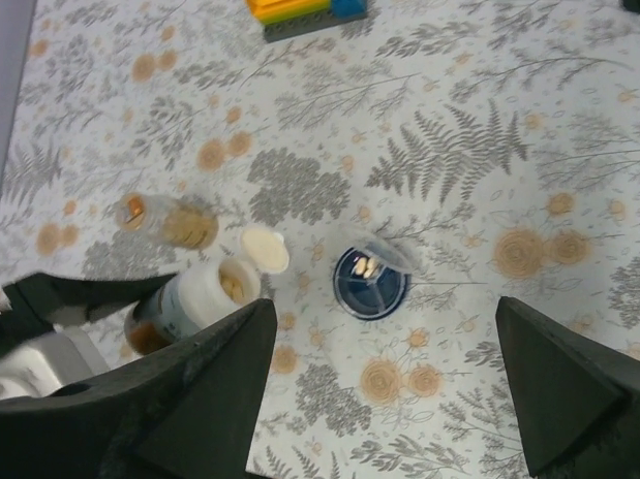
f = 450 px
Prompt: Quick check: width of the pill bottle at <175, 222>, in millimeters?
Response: 45 millimeters

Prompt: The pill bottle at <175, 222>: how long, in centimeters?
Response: 10.3 centimeters

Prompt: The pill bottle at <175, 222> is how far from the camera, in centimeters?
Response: 45.0 centimeters

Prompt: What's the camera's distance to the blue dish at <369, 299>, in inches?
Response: 16.6 inches

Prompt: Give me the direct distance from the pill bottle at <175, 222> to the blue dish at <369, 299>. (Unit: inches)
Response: 8.4 inches

